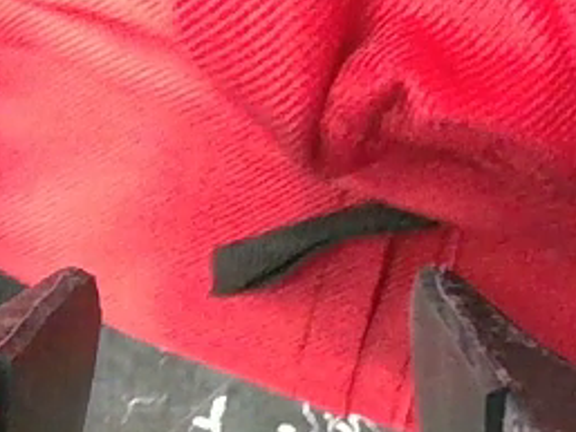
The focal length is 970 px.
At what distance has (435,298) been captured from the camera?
12.5cm

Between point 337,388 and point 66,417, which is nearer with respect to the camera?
point 66,417

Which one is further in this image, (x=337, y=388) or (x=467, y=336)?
(x=337, y=388)

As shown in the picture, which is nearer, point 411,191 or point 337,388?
point 411,191

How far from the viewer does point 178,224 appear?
0.171 m

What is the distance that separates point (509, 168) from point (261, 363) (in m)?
0.075

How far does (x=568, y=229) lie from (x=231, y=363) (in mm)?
79

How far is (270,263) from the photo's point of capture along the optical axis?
165mm

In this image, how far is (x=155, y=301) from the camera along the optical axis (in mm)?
178

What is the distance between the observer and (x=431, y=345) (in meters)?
0.121

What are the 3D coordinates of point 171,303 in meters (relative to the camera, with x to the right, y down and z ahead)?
(-0.021, 0.016, 0.177)

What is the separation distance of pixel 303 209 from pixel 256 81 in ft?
0.134

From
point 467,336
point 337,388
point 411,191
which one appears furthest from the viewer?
point 337,388

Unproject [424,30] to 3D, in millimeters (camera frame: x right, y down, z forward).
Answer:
(16, -22, 113)

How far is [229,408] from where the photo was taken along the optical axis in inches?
9.19

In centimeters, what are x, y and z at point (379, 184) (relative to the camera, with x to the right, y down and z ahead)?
(1.3, -0.5, 13.8)

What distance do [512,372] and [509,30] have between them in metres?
0.038

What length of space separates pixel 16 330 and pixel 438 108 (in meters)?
0.055

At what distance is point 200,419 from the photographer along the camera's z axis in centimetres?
23.9

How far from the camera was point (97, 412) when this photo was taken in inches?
10.06

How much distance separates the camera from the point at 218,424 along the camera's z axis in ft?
0.776

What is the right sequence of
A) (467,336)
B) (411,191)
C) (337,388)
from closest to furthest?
1. (467,336)
2. (411,191)
3. (337,388)
